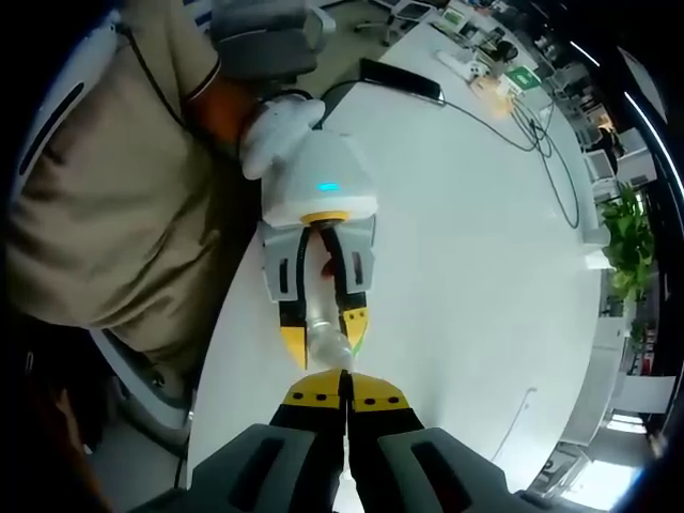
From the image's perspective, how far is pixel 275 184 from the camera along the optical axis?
11.2 centimetres

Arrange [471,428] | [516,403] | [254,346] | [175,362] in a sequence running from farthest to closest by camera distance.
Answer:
[516,403]
[471,428]
[175,362]
[254,346]

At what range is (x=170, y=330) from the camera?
20.3cm

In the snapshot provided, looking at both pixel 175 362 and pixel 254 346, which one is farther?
pixel 175 362

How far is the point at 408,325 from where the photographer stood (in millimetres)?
252

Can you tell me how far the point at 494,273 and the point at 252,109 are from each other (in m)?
0.415

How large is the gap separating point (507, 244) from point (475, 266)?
0.325 ft

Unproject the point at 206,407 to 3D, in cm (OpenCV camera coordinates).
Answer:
(-16.6, 16.6, 18.3)

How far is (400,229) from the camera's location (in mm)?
261

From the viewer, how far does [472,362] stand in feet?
0.896

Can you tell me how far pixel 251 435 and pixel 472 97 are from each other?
62.2 cm

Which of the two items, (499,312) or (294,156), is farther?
(499,312)

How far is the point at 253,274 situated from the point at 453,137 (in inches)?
14.41

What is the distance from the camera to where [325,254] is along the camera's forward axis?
23.2 cm

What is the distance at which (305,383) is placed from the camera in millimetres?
87

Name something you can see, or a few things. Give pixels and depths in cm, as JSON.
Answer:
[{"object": "bottle", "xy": [324, 340], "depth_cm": 16.9}]

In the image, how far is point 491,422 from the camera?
0.279 meters

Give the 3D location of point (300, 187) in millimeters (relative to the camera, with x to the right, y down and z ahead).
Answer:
(-24, -37, 105)
